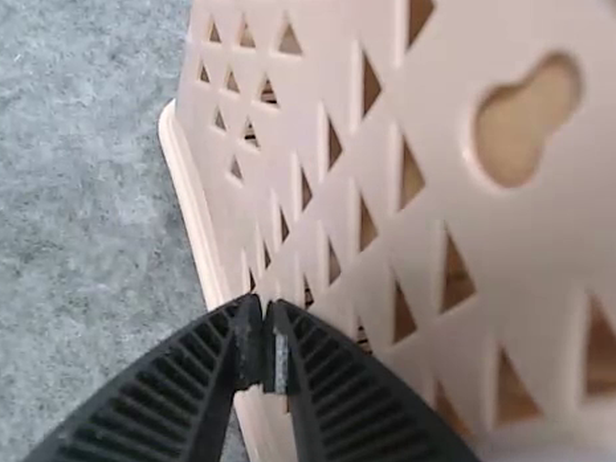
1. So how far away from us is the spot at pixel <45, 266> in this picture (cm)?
roughly 17.7 cm
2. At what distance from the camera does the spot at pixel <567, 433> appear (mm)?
roughly 76 mm
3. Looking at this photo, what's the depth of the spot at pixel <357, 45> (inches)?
roughly 3.9 in
